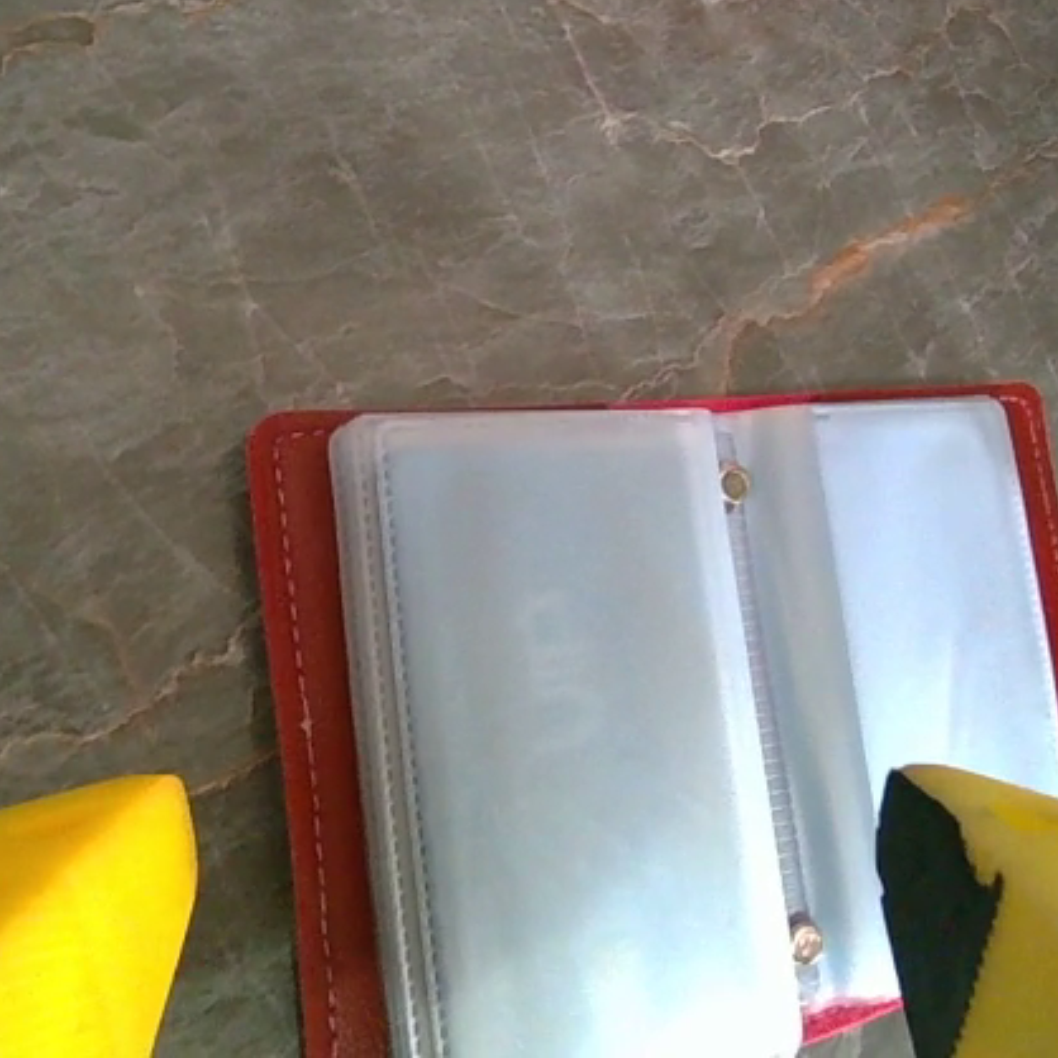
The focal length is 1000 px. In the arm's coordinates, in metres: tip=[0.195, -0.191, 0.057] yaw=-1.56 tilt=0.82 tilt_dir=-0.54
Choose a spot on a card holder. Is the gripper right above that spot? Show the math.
Card holder: at (555, 704)
Going straight down, the gripper lands at: (400, 787)
Error right in the image ≈ 0.022 m
Error up in the image ≈ 0.009 m
Image right, in the arm's axes = (cos(yaw), sin(yaw)) = (cos(-1.56), sin(-1.56)) = (0.011, -1.000)
Image up, in the arm's axes = (-sin(yaw), cos(yaw)) = (1.000, 0.011)
Move = error right * image right + error up * image up = 0.022 * (0.011, -1.000) + 0.009 * (1.000, 0.011) = (0.009, -0.022) m
Goal = tip + move = (0.195, -0.191) + (0.009, -0.022) = (0.204, -0.213) m
Length of the move = sqrt(0.009^2 + (-0.022)^2) = 0.024 m
Lined up (within 0.02 m)? 0.024 >= 0.02, so no
